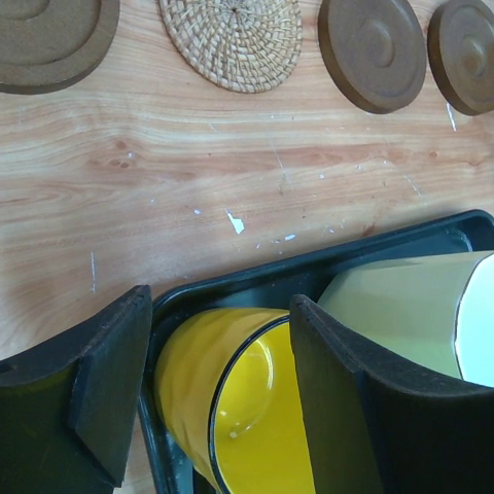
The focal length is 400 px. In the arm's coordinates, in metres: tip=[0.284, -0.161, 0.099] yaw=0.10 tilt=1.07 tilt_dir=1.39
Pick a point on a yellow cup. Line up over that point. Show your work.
Yellow cup: pixel (209, 409)
Going straight down, the gripper lands at: (163, 299)
Error right in the picture ≈ 0.002 m
Error up in the picture ≈ -0.041 m
Picture right, in the arm's axes = (cos(yaw), sin(yaw)) = (cos(0.10), sin(0.10)) = (0.995, 0.100)
Picture up, in the arm's axes = (-sin(yaw), cos(yaw)) = (-0.100, 0.995)
Move = error right * picture right + error up * picture up = 0.002 * (0.995, 0.100) + (-0.041) * (-0.100, 0.995) = (0.006, -0.041) m
New position = tip + move = (0.284, -0.161) + (0.006, -0.041) = (0.290, -0.202) m
Length of the move = sqrt(0.006^2 + (-0.041)^2) = 0.041 m
Lined up already (within 0.02 m)? 0.041 >= 0.02, so no
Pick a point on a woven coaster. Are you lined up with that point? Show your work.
Woven coaster: pixel (243, 43)
Going straight down, the gripper lands at: (163, 299)
Error right in the picture ≈ 0.050 m
Error up in the picture ≈ 0.167 m
Picture right, in the arm's axes = (cos(yaw), sin(yaw)) = (cos(0.10), sin(0.10)) = (0.995, 0.100)
Picture up, in the arm's axes = (-sin(yaw), cos(yaw)) = (-0.100, 0.995)
Move = error right * picture right + error up * picture up = 0.050 * (0.995, 0.100) + 0.167 * (-0.100, 0.995) = (0.033, 0.171) m
New position = tip + move = (0.284, -0.161) + (0.033, 0.171) = (0.317, 0.010) m
Length of the move = sqrt(0.033^2 + 0.171^2) = 0.174 m
Lined up (within 0.02 m)? 0.174 >= 0.02, so no
